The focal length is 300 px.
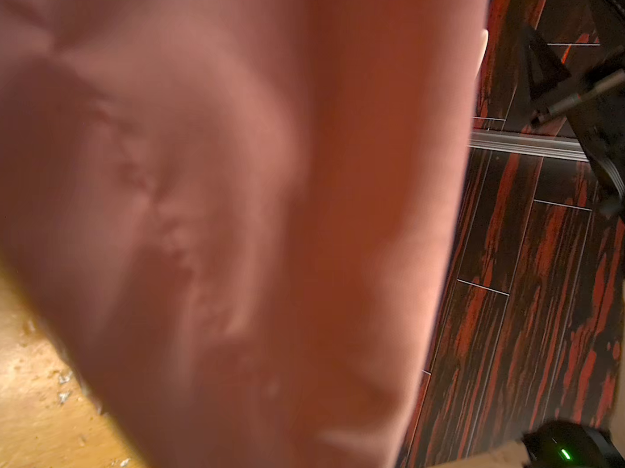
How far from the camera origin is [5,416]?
0.103 metres

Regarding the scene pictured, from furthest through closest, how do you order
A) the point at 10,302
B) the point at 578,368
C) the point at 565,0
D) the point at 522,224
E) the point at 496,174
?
1. the point at 496,174
2. the point at 522,224
3. the point at 578,368
4. the point at 565,0
5. the point at 10,302

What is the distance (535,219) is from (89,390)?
0.879 meters

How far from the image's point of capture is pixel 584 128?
32.0cm

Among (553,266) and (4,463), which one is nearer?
(4,463)

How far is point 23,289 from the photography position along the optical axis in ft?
0.326

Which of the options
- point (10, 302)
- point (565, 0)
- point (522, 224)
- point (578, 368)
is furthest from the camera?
point (522, 224)

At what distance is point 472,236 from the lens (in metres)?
0.774

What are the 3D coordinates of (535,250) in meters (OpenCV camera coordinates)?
(0.517, 0.037, 0.718)

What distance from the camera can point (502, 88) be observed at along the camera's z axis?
0.661 metres

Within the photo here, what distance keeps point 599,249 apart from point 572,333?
0.183 meters

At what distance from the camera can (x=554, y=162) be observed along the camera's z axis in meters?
0.754

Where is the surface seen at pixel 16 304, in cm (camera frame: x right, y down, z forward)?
(-10.1, 2.3, 9.9)

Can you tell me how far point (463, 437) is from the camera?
677mm

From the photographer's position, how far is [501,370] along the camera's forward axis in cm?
68.1

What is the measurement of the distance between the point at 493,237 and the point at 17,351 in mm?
855

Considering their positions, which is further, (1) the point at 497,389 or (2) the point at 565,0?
(1) the point at 497,389

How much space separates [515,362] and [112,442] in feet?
2.575

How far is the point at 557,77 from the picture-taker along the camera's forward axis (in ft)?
1.121

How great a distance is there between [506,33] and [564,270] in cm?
48.4

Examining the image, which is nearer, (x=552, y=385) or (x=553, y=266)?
(x=552, y=385)

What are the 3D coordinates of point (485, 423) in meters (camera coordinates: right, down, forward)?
(0.385, 0.397, 0.669)

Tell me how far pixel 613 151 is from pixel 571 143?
528 mm
